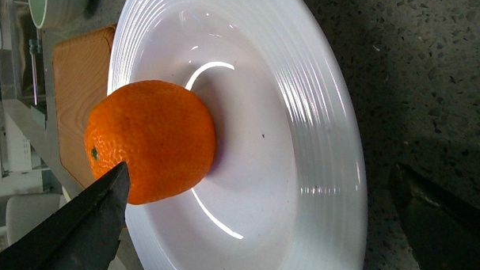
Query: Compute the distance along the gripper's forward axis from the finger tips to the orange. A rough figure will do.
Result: 5 cm
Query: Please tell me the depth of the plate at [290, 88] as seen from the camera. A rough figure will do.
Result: 11 cm
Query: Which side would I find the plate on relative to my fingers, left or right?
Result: right
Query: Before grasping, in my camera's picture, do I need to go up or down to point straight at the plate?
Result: up
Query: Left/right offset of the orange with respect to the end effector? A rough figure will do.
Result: left 5 cm
